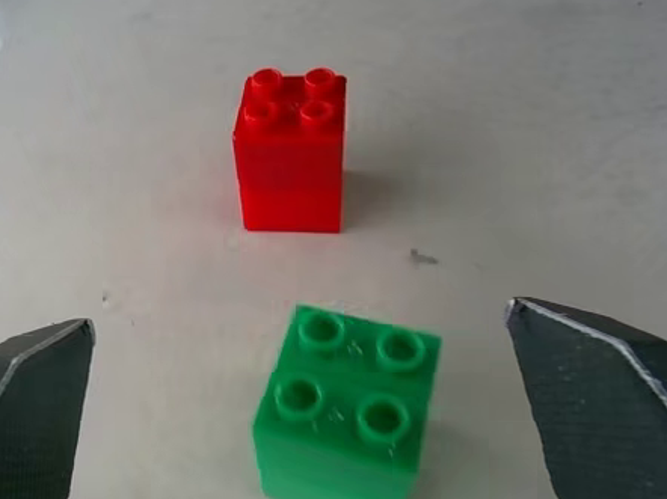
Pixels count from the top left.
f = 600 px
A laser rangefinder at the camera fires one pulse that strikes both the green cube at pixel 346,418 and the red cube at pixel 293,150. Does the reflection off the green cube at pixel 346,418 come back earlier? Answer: yes
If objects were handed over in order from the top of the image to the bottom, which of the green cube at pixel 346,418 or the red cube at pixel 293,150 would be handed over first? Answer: the red cube
